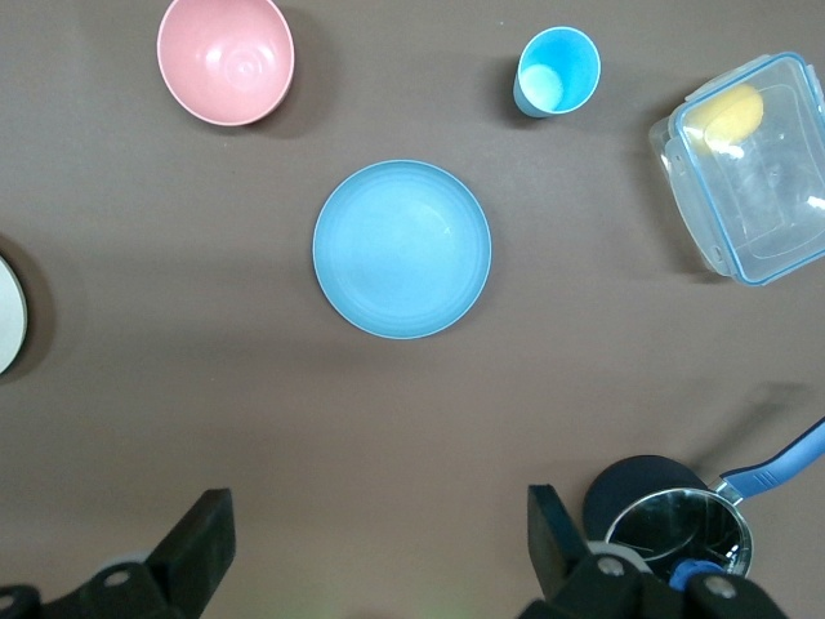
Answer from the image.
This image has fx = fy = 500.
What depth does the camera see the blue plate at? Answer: The blue plate sits 57.7 cm from the camera.
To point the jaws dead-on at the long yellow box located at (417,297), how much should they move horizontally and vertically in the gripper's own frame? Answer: There isn't a long yellow box in this view.
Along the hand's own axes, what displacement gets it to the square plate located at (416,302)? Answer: I don't see any square plate in this image.
